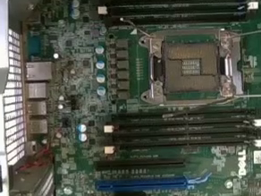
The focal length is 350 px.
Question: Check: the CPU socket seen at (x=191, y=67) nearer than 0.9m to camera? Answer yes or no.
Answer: Yes

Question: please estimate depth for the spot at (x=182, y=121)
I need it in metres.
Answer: 0.362

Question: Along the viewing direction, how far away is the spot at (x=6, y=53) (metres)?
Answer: 0.217

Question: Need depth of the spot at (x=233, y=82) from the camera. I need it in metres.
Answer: 0.359

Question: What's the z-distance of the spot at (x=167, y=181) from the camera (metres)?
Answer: 0.359

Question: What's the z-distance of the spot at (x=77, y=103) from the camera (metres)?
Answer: 0.353

